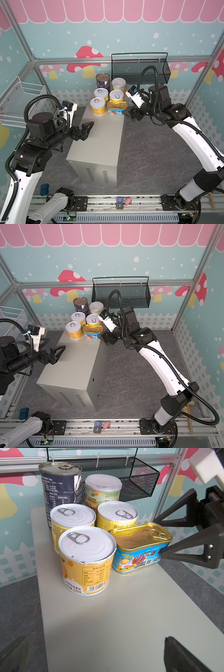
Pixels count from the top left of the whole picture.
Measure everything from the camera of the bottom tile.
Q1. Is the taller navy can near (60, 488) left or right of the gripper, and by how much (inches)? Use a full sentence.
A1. Measured sideways from the fingers, the position of the taller navy can near (60, 488) is 2.2 in left.

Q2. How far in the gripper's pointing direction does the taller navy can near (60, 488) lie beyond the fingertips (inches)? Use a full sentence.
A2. The approach depth from the fingertips to the taller navy can near (60, 488) is about 7.9 in.

